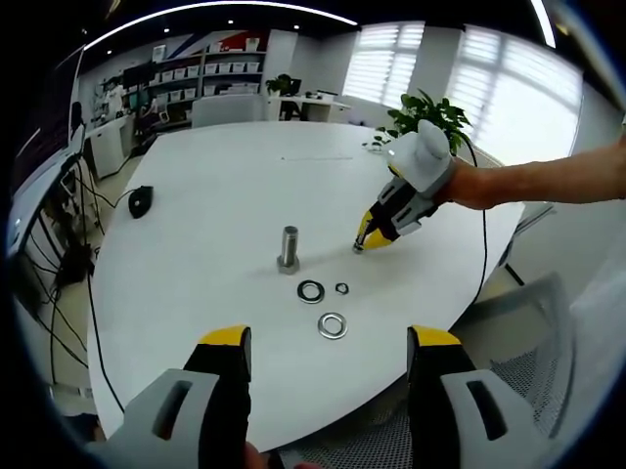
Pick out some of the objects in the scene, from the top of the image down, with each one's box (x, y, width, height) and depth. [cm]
- white storage box: [203, 85, 12, 11]; 255.1 cm
- green potted plant: [371, 90, 100, 65]; 71.9 cm
- white desk: [267, 96, 83, 27]; 276.0 cm
- white desk: [94, 122, 389, 329]; 34.4 cm
- silver metal bolt: [277, 226, 22, 49]; 27.5 cm
- small metal nut: [277, 256, 22, 19]; 28.2 cm
- silver metal washer: [318, 313, 29, 27]; 22.9 cm

